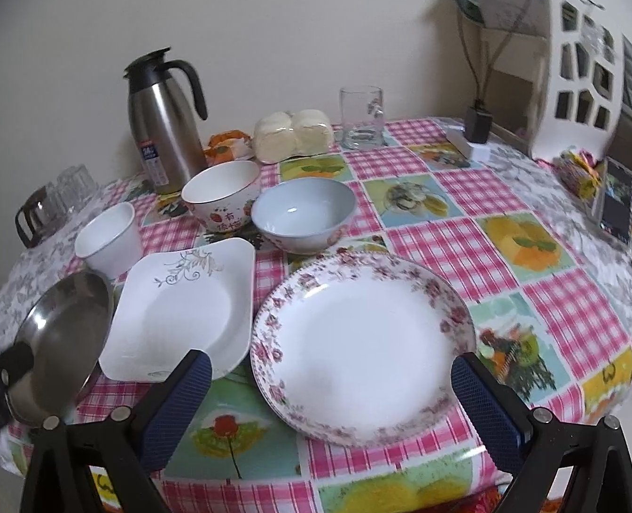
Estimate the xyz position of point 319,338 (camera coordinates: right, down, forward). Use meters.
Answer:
(0.003, 0.070, 0.240)

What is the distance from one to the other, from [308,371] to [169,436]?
0.528 feet

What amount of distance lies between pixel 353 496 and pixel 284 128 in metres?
0.52

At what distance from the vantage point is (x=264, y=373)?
0.20 m

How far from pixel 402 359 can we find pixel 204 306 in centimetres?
20.0

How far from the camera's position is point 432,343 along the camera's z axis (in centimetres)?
22.1

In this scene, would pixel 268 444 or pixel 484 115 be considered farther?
pixel 484 115

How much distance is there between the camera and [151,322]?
271 mm

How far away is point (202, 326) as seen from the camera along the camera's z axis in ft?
0.86

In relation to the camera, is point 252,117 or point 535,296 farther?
point 252,117

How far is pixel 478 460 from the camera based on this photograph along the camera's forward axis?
0.15m

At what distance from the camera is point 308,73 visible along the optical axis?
58.0cm

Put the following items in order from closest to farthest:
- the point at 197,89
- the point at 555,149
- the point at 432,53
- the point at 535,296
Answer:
the point at 535,296, the point at 197,89, the point at 555,149, the point at 432,53

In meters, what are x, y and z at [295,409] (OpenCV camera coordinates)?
(-0.016, 0.111, 0.188)

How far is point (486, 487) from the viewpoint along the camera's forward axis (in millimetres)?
138

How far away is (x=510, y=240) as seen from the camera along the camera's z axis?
12.03 inches

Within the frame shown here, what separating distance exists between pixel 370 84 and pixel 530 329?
2.094 ft

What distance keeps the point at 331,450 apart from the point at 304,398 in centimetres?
4.6

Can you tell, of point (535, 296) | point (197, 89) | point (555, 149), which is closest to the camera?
point (535, 296)

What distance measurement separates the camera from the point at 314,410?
0.19 metres

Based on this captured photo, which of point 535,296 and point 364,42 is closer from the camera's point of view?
point 535,296

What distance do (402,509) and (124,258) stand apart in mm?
420

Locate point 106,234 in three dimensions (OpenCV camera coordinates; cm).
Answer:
(-33.6, -3.9, 37.2)
